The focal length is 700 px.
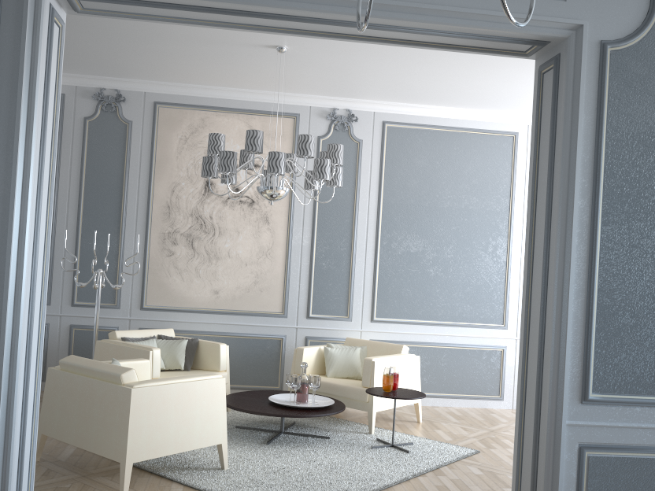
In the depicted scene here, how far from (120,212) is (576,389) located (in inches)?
175

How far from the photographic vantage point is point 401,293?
21.0 feet

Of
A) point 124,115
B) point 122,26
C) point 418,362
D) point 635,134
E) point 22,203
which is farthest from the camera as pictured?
point 124,115

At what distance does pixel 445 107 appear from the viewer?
641 centimetres

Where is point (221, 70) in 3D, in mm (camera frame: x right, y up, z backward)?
(-852, 1408, -5616)

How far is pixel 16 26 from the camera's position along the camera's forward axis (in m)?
2.52

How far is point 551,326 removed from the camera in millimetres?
2780

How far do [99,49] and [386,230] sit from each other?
287 centimetres

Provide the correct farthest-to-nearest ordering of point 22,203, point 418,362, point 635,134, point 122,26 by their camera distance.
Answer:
point 418,362, point 122,26, point 635,134, point 22,203

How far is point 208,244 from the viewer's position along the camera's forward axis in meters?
6.18

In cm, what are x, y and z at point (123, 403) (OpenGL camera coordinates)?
(-104, -81, -353)

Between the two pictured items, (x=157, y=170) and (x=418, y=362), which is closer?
(x=418, y=362)

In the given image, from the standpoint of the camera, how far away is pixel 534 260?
2.97m

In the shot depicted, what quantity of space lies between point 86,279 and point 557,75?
4504 mm

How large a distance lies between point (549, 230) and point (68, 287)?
450 centimetres

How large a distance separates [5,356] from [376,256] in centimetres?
421

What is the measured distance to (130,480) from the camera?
374cm

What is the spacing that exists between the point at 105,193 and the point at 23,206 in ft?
12.0

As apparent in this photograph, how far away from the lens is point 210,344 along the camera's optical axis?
558cm

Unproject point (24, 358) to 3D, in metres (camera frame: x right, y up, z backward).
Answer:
(-1.12, -0.42, -2.56)

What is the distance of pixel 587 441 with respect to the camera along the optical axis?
2761mm

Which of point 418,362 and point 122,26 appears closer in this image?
point 122,26

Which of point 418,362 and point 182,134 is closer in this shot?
point 418,362
